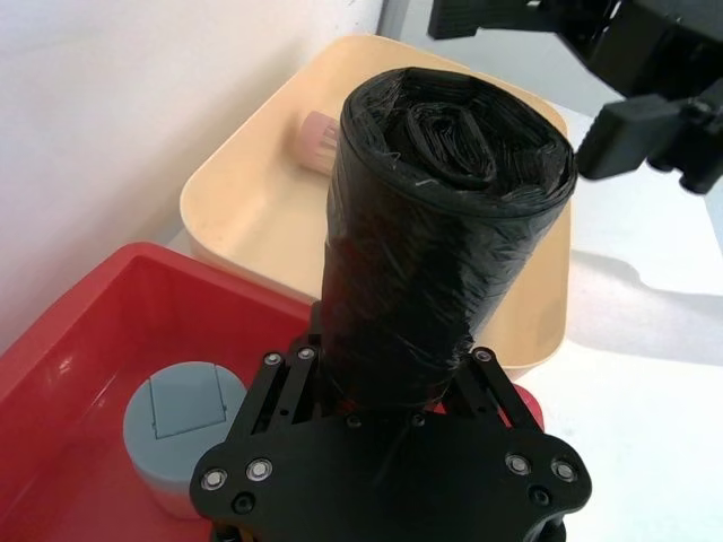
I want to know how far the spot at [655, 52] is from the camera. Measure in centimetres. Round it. Around 13 centimetres
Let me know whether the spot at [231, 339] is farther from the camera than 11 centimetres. Yes
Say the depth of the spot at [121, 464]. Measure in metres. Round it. Around 0.23 metres
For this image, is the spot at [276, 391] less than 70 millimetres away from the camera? No
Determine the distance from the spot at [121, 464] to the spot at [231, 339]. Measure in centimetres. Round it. Around 8 centimetres
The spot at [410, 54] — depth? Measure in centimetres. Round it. Around 47 centimetres
